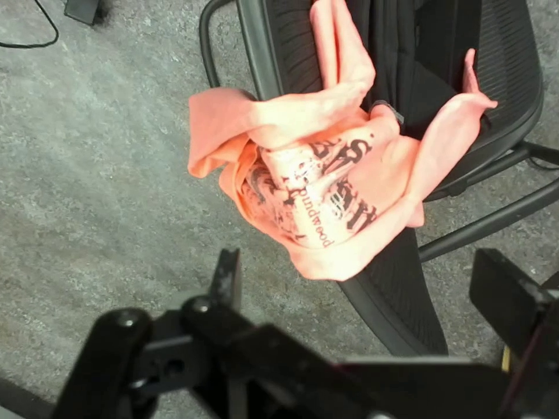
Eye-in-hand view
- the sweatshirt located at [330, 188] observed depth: 0.3 m
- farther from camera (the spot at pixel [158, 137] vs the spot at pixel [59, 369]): the spot at pixel [59, 369]
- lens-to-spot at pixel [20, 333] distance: 1.4 m
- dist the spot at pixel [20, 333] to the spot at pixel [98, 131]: 0.7 m
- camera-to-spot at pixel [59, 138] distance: 1.2 m
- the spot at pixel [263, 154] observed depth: 0.3 m
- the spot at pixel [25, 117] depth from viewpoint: 1.2 m
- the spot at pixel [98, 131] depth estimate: 1.3 m
